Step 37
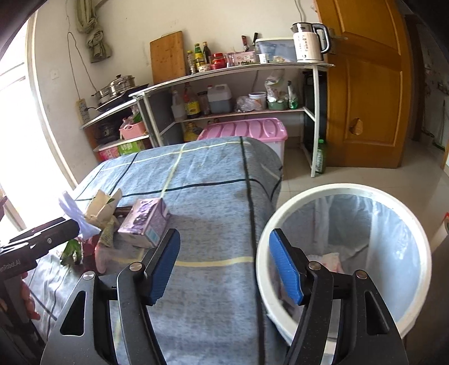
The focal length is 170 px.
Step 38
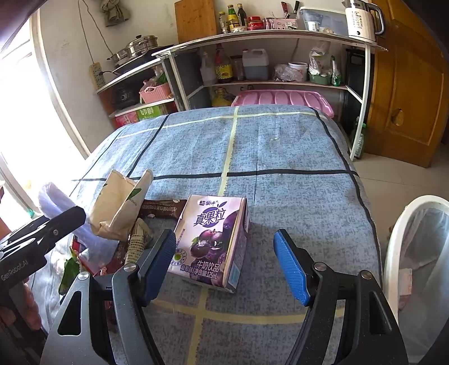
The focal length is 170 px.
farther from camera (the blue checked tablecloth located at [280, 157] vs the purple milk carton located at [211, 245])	the blue checked tablecloth
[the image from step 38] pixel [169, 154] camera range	26.6 centimeters
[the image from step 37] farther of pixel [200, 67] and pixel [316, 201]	pixel [200, 67]
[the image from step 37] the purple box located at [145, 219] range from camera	21.3 centimeters
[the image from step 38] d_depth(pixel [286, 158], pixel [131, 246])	7.7 centimeters
